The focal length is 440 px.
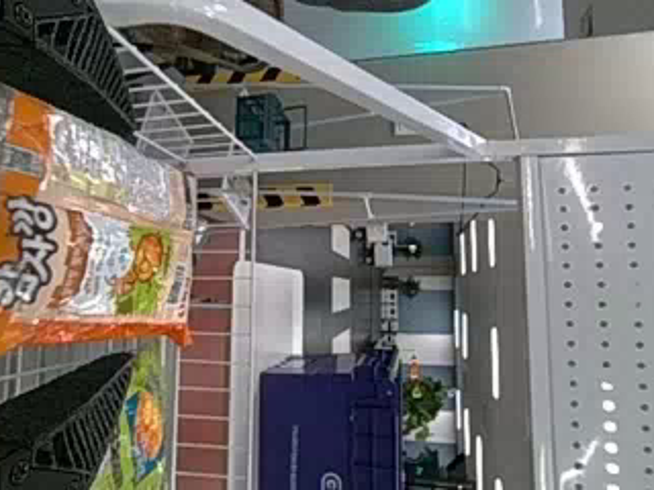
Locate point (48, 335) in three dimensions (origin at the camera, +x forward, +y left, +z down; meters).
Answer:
(0.256, 0.166, 0.054)

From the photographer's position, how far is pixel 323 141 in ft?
6.911

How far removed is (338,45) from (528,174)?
6.901ft

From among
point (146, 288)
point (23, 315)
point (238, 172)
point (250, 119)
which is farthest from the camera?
point (250, 119)

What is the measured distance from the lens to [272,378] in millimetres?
1020

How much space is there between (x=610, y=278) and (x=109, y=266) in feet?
1.260

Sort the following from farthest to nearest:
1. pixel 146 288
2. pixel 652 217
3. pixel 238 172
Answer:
pixel 238 172
pixel 652 217
pixel 146 288

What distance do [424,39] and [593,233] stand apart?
2.083 m

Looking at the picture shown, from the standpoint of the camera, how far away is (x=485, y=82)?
204.6 cm

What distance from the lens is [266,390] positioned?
1026mm

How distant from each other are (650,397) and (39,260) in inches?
17.47

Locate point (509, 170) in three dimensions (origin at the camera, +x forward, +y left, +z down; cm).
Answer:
(189.5, -77.0, -31.5)

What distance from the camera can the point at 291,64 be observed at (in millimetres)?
236

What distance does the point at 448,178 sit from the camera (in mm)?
2019

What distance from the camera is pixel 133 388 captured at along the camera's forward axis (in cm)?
32.4

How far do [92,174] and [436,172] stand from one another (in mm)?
1904

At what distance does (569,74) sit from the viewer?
1.979m

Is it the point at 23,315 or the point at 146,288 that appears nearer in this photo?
the point at 23,315

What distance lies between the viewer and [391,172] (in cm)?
211.1

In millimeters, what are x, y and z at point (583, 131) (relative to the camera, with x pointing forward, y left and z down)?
(1927, -1096, -486)

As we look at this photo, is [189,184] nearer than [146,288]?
No

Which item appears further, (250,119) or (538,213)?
(250,119)

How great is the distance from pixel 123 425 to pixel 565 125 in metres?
2.117
